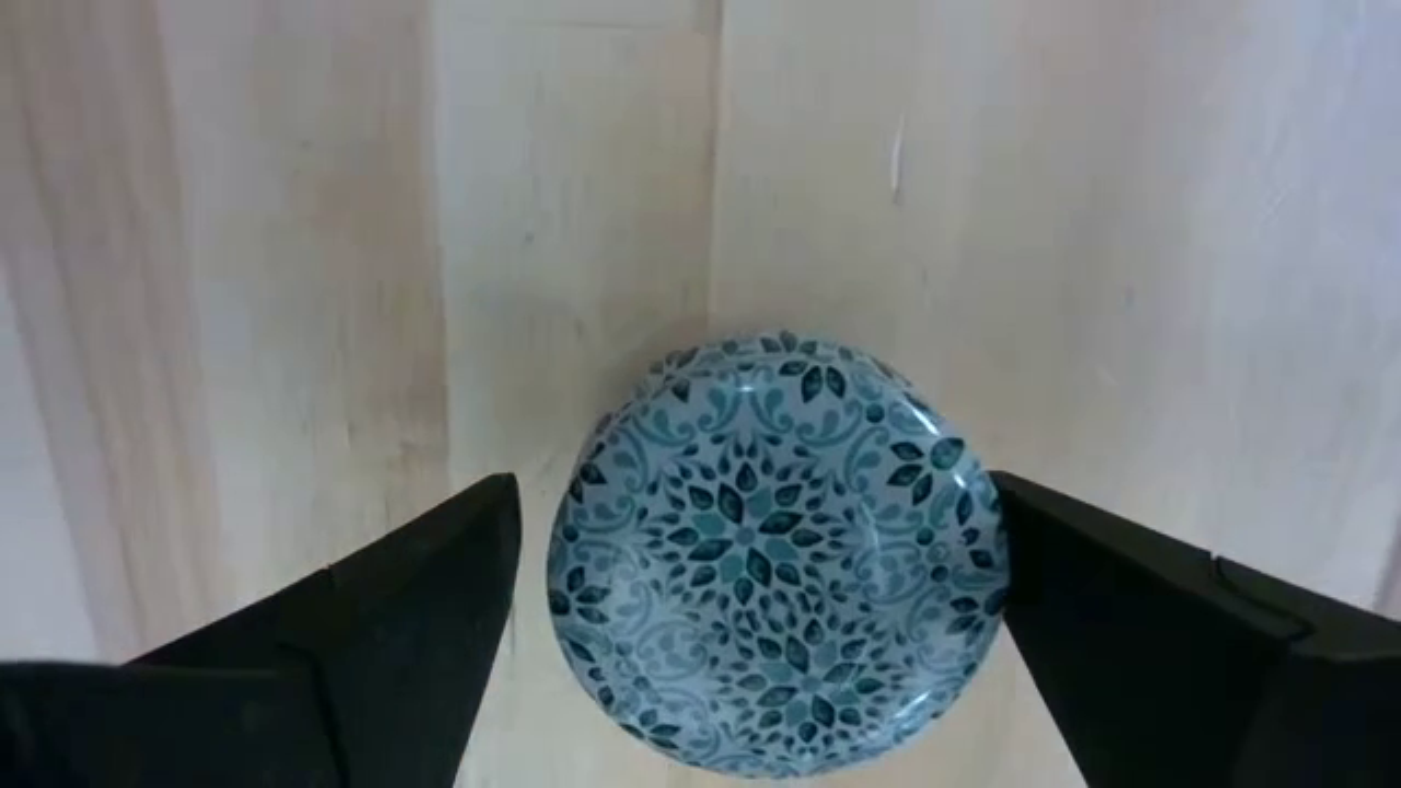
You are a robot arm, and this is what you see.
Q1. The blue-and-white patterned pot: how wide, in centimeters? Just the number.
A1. 5.7

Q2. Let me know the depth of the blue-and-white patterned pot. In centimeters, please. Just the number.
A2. 8.7

